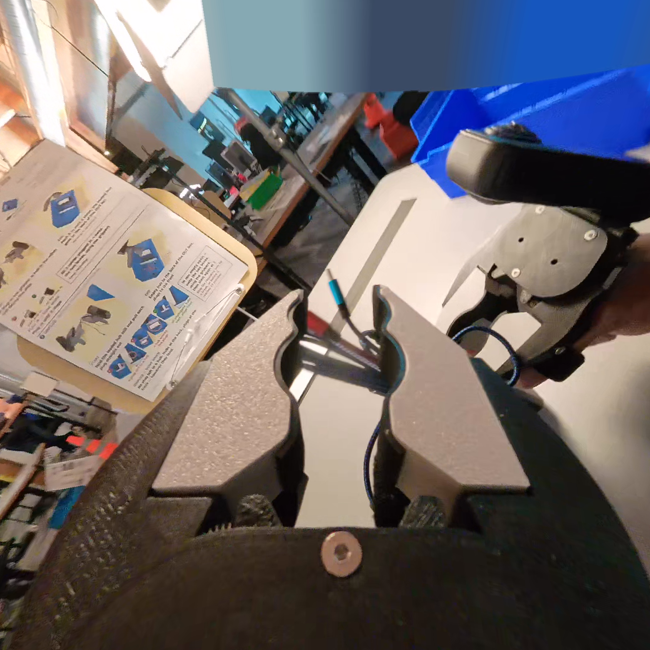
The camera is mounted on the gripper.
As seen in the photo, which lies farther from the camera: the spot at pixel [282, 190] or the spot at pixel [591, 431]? spot at pixel [282, 190]
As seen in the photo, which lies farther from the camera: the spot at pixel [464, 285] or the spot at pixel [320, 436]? spot at pixel [320, 436]
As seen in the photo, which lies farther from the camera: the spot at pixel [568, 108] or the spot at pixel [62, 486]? spot at pixel [62, 486]
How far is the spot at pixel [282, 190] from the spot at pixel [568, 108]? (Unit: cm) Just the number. 210.8
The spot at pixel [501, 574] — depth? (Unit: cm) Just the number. 4.7
